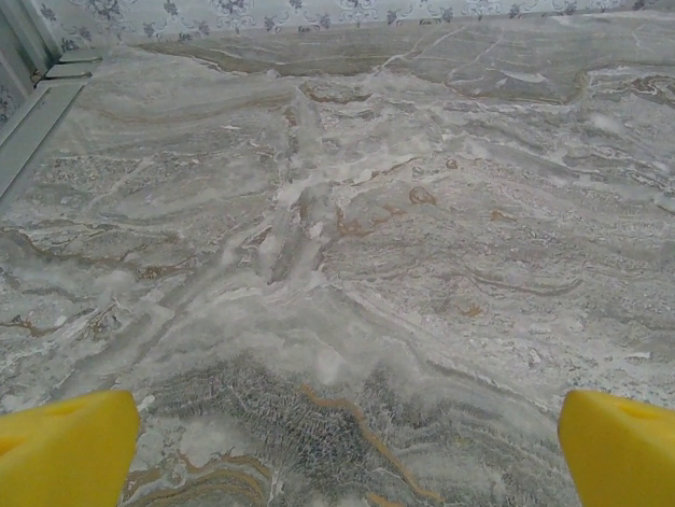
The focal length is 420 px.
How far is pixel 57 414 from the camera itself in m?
0.078

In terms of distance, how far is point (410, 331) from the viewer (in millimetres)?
179

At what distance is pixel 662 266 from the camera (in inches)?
7.65

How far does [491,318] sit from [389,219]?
73 millimetres

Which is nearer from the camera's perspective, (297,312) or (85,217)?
(297,312)

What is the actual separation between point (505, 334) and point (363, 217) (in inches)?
3.59

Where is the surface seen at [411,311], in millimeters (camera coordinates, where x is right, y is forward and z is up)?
(33, 185, -26)

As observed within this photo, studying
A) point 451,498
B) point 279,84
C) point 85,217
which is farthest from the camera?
point 279,84

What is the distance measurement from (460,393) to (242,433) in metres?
0.083

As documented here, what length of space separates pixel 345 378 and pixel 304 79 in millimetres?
243

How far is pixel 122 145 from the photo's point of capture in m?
0.279

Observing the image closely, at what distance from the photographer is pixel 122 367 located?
17.5cm

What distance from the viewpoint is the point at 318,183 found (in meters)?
0.244

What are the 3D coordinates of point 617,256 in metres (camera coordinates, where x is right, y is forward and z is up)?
(0.134, 0.199, -0.002)

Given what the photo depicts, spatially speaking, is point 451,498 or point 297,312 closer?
point 451,498

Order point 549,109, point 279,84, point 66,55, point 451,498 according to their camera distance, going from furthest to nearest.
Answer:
point 66,55 → point 279,84 → point 549,109 → point 451,498

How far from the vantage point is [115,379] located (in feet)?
0.563

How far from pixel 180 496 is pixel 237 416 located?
0.031 m

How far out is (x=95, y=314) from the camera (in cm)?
19.2

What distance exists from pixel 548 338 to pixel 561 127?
160 millimetres

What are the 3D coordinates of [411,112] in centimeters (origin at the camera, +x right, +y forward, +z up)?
(5.1, 28.7, 9.6)

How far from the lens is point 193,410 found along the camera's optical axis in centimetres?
16.2

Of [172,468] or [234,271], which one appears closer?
[172,468]
